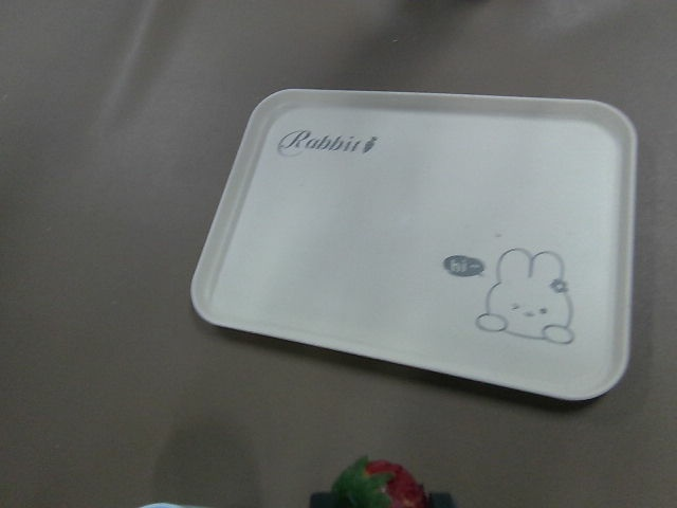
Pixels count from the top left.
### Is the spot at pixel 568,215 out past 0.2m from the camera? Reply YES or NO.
YES

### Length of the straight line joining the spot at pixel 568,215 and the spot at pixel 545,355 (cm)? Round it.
10cm

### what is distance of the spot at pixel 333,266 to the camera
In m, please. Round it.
0.38m

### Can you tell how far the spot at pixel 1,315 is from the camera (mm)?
442mm

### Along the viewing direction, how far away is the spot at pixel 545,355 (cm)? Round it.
31cm

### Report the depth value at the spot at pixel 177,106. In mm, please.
486mm

